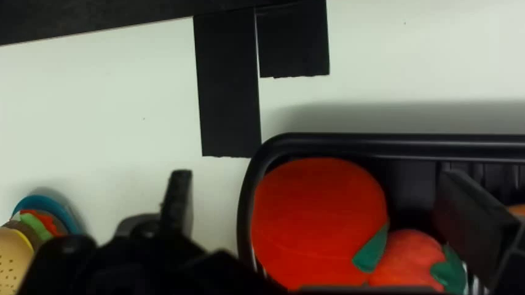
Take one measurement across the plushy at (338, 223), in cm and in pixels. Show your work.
True size ≈ 8.0 cm
Opposite edges: (251, 223), (387, 223)
Size in the image = 387 - 251 = 136 px
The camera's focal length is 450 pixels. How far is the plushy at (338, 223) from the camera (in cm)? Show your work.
Distance from the camera = focal length * true size / size in the image = 450 * 8.0 / 136 = 26.5 cm
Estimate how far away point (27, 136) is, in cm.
43.2
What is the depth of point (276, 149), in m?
0.284
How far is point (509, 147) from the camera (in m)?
0.234
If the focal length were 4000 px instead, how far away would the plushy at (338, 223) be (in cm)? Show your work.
Distance from the camera = focal length * true size / size in the image = 4000 * 8.0 / 136 = 235.3 cm
